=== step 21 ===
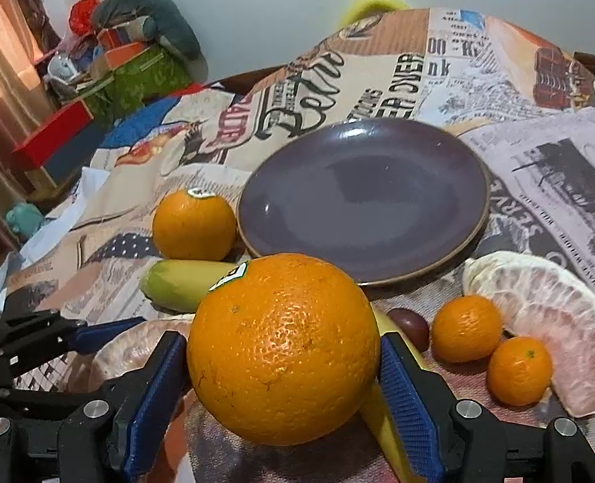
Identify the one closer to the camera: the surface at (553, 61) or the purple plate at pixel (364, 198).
the purple plate at pixel (364, 198)
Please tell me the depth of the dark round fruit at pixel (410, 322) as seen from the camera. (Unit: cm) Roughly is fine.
17 centimeters
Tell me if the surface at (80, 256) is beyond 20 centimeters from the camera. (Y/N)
Y
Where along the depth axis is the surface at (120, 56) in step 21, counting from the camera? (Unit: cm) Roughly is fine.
130 centimeters
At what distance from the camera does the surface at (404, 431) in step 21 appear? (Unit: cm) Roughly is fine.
8 centimeters
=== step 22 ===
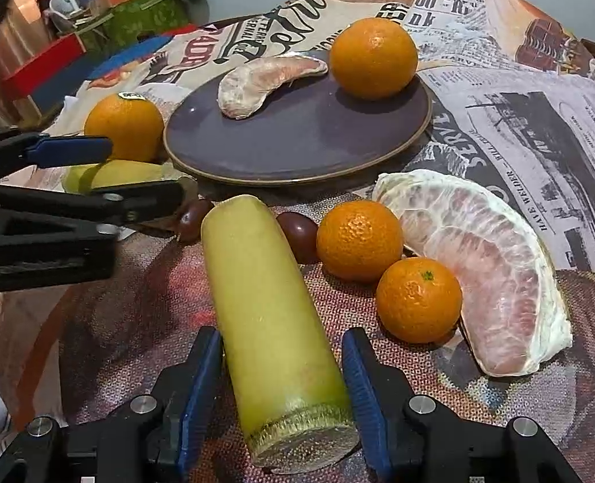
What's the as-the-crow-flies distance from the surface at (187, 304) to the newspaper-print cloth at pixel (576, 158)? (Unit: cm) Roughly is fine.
28 centimeters
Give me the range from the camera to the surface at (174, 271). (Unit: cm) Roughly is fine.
17 centimeters
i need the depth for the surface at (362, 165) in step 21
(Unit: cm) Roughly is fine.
30 centimeters
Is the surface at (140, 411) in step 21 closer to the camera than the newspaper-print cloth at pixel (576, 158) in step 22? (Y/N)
Y
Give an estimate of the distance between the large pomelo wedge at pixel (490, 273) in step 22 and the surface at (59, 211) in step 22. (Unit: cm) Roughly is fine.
17 centimeters
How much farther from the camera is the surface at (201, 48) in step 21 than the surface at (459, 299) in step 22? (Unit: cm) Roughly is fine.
144 centimeters
